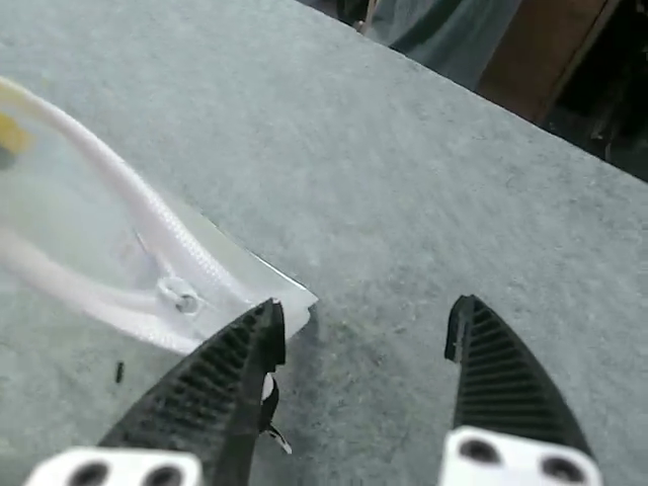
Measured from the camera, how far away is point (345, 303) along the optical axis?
30.9 centimetres

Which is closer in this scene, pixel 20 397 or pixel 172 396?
pixel 172 396

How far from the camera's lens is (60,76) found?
384mm

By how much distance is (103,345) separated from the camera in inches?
10.83

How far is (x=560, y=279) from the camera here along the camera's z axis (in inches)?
13.40

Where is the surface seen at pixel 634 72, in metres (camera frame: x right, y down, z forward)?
(0.837, -0.439, 1.216)

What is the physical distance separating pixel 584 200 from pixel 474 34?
46.4cm

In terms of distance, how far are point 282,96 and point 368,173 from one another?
10.6cm

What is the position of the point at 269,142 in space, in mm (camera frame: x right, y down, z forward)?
(-39, -78, 373)

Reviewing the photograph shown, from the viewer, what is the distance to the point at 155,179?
1.119ft

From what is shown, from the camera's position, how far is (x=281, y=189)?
1.151 ft

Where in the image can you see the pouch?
[71,219]

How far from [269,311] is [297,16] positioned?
1.368 ft

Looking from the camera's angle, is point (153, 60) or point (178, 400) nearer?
point (178, 400)

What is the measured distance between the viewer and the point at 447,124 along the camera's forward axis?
1.341 ft

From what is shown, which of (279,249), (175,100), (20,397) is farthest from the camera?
(175,100)

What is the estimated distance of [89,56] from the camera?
40.0 cm

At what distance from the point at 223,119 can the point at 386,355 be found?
0.23 m
